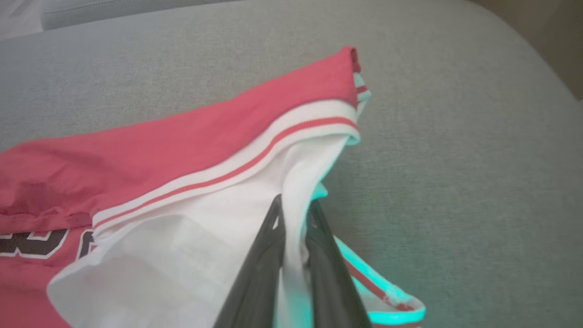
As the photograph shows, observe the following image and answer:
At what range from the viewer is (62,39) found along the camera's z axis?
0.919 feet

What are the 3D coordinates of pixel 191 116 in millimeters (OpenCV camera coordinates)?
(-80, -53, 180)

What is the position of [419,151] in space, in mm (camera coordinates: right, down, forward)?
(102, -25, 177)

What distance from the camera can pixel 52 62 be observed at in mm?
249

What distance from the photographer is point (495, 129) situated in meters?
0.186

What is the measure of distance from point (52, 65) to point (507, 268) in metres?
0.474

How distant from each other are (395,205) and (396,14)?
257 millimetres

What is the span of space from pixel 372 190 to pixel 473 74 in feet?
0.577

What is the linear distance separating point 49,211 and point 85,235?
0.038 metres

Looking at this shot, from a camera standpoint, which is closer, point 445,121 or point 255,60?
point 445,121

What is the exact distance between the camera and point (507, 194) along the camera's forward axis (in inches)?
6.29

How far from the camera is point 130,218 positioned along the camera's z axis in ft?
0.458

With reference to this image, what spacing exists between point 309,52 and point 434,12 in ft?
0.617

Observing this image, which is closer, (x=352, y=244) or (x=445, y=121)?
(x=352, y=244)

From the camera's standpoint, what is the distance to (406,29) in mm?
251

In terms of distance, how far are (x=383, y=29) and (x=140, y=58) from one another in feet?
0.891

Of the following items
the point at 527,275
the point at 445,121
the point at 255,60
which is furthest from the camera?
the point at 255,60

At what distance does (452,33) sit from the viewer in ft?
0.823

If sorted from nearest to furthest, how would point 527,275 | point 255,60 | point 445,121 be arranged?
point 527,275, point 445,121, point 255,60

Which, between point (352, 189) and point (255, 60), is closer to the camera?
point (352, 189)

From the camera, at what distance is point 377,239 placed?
0.150 metres

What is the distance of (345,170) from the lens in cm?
17.0

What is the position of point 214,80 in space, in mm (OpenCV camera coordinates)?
(-73, -97, 213)
